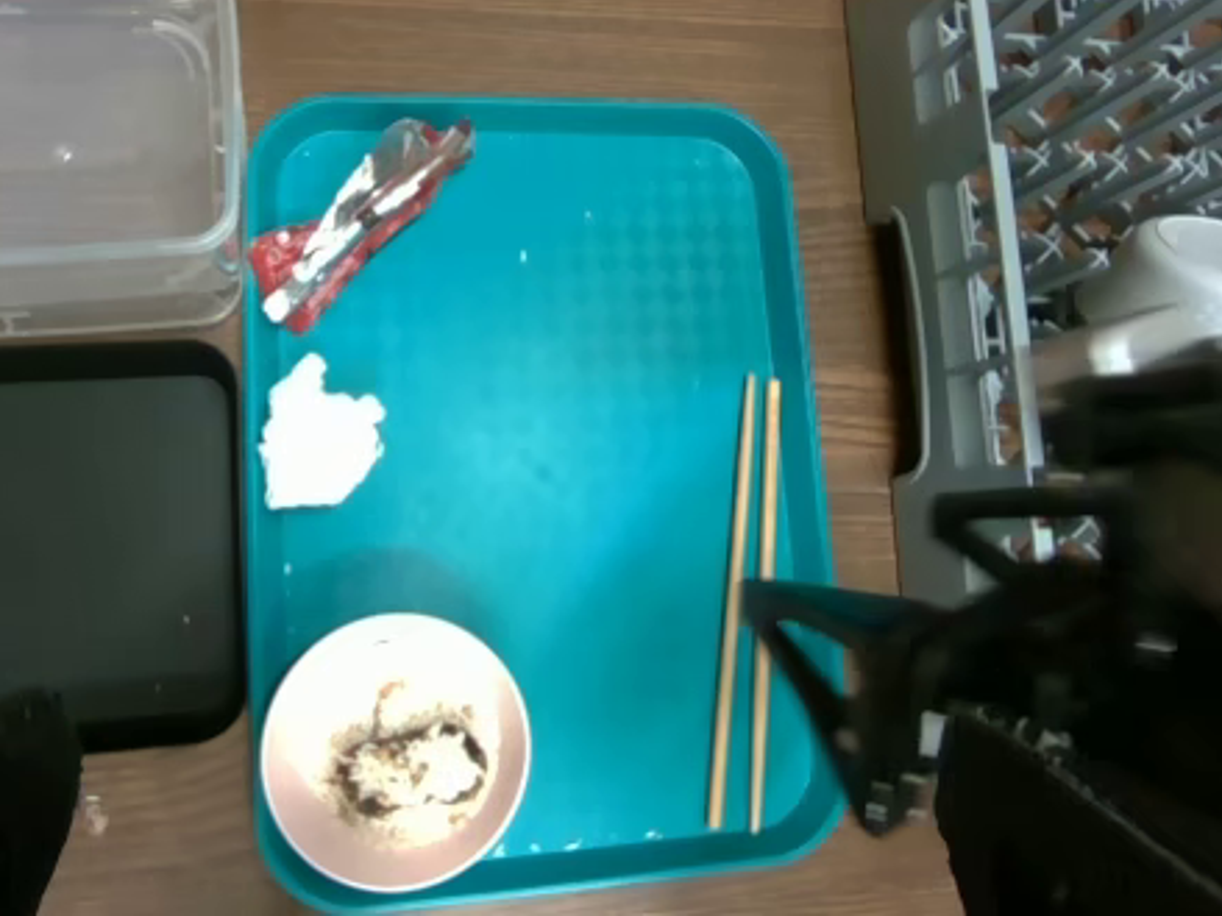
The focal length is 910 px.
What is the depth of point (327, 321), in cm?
47.7
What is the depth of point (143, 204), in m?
0.47
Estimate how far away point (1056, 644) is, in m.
0.21
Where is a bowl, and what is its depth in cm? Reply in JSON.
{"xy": [407, 650], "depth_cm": 43.2}
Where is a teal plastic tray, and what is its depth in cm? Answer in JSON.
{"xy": [560, 318], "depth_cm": 49.8}
